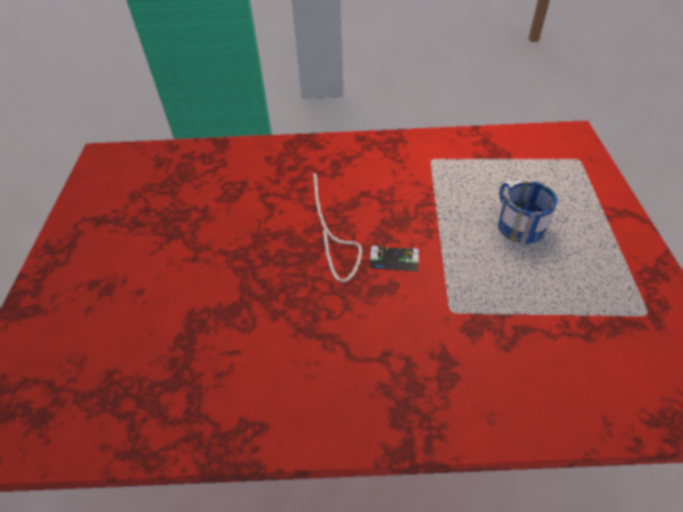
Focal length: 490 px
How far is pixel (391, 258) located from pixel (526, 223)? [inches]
9.6 inches
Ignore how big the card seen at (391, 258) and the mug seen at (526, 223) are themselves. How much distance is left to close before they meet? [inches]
6.4 inches
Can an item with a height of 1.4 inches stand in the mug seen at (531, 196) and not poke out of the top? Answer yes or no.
yes
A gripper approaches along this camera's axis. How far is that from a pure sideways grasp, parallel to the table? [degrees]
49°
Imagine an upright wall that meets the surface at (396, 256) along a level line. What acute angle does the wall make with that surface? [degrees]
90°
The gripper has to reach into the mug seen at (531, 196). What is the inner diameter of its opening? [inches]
3.1 inches
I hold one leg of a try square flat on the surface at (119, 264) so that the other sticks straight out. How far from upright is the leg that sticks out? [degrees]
0°
